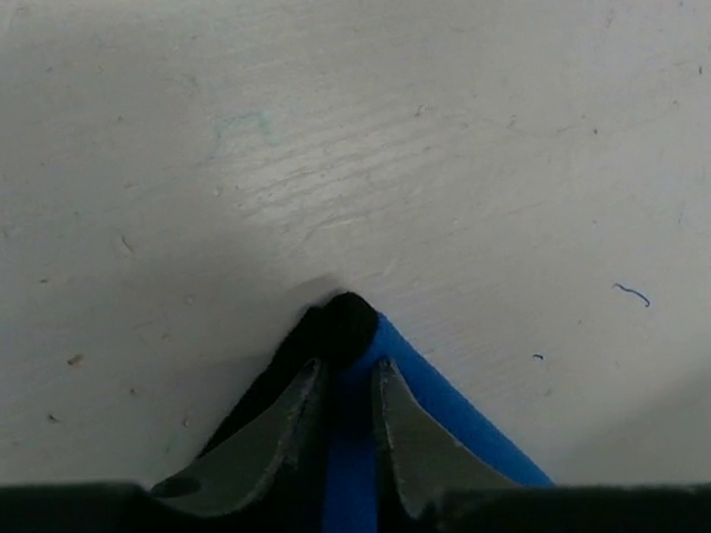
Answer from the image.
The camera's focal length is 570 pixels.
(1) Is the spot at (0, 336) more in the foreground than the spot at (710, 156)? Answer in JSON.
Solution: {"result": true}
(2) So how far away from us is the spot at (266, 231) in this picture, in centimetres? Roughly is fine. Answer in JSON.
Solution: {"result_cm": 14}
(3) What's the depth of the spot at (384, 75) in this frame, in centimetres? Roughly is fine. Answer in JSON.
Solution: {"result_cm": 14}
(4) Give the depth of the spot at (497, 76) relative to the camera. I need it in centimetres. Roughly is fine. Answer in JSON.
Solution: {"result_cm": 15}
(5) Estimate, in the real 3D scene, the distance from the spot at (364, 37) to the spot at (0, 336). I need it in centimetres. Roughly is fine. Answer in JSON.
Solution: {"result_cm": 10}
